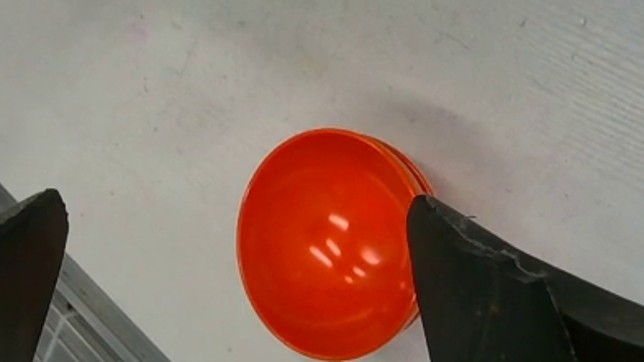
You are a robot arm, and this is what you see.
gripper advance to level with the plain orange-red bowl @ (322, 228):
97 mm
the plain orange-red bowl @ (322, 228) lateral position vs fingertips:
right 37 mm
